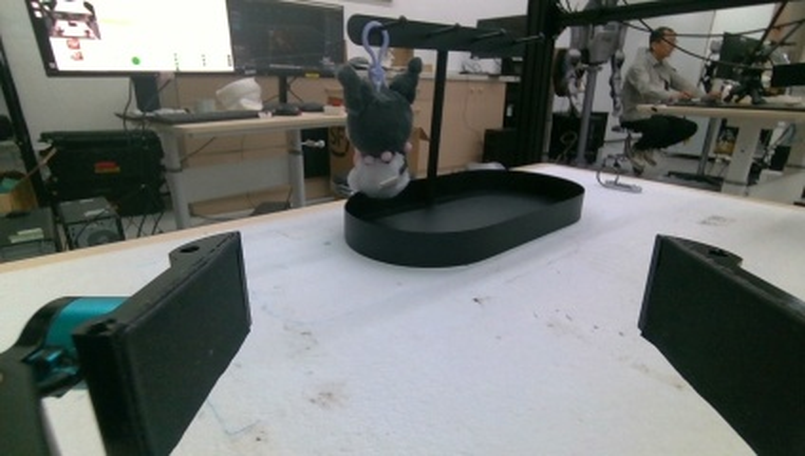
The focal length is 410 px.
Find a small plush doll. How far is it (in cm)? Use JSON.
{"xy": [378, 103], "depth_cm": 37.1}
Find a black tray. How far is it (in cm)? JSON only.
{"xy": [462, 215], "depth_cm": 45.9}
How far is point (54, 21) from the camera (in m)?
1.231
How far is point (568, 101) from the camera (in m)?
3.632
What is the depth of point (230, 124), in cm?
136.5
